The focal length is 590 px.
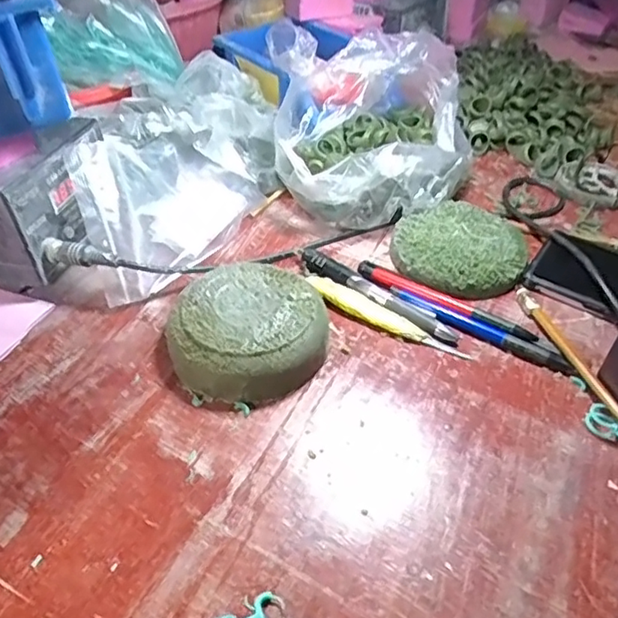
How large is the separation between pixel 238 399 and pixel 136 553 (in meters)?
0.107

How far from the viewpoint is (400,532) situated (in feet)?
1.034

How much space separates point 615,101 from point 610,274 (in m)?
0.385

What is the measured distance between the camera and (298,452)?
349 millimetres

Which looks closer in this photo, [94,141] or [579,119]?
[94,141]

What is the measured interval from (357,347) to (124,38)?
379 millimetres

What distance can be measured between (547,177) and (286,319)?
34.7cm

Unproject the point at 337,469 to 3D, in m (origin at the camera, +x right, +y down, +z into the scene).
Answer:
(0.017, 0.093, 0.341)

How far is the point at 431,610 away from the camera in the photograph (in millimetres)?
286

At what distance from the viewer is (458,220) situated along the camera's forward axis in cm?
48.5

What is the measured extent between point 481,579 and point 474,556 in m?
0.012

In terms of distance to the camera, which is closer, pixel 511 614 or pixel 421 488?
pixel 511 614

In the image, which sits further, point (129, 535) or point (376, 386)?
point (376, 386)

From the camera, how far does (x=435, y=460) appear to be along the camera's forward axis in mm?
345

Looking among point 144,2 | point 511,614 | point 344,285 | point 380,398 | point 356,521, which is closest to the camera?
point 511,614

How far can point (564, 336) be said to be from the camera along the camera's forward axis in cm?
41.8

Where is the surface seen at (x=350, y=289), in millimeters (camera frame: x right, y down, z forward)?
(31, -14, 439)

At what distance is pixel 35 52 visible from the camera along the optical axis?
1.208 ft

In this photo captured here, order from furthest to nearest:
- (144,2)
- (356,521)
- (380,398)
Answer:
(144,2), (380,398), (356,521)

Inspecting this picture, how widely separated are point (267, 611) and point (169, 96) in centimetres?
45.6

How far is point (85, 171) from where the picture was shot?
43.4 cm

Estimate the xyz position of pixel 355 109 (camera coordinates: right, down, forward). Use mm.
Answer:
(44, -192, 566)

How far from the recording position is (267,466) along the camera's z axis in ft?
1.127
